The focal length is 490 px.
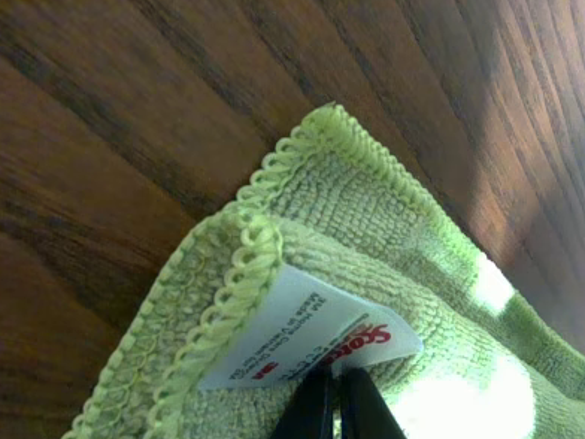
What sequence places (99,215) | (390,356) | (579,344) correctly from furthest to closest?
(579,344)
(390,356)
(99,215)

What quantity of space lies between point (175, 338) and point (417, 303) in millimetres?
46

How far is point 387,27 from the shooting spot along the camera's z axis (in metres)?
0.079

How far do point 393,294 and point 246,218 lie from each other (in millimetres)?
33

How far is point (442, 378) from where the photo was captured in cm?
10.5

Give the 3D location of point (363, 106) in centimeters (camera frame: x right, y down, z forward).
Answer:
(1.2, -1.9, 8.2)

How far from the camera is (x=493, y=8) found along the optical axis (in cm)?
9.3

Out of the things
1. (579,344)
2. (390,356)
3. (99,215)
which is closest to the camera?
(99,215)

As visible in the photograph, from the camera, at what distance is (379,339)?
0.084 m

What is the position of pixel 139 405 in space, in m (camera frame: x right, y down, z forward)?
(-0.021, 0.025, 0.067)

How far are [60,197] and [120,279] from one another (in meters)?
0.014

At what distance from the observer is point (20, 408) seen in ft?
0.212

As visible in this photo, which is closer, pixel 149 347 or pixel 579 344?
pixel 149 347

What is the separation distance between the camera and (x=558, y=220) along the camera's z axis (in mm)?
146

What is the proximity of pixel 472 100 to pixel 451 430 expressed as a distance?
0.080 m

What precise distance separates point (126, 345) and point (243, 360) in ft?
0.054

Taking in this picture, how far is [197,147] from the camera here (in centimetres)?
6.7

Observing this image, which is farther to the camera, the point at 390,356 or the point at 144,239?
the point at 390,356

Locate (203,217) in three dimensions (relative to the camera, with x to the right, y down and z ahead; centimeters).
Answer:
(-1.3, 0.0, 7.1)

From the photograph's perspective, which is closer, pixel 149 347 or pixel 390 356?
pixel 149 347

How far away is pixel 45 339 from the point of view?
0.063 metres

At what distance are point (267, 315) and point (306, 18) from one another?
4.3 cm

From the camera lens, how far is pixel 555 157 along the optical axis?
0.131 metres
